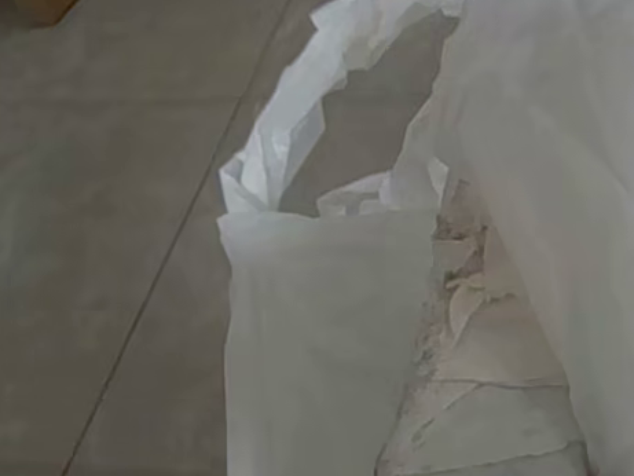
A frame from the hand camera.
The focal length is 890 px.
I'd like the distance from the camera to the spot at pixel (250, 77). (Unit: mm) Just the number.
1390
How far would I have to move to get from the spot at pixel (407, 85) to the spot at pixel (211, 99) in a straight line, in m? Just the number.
0.29
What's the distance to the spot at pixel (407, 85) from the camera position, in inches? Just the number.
51
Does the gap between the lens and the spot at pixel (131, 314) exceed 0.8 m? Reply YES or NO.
YES
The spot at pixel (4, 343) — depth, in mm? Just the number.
1090
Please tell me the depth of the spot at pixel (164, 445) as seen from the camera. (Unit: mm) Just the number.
946
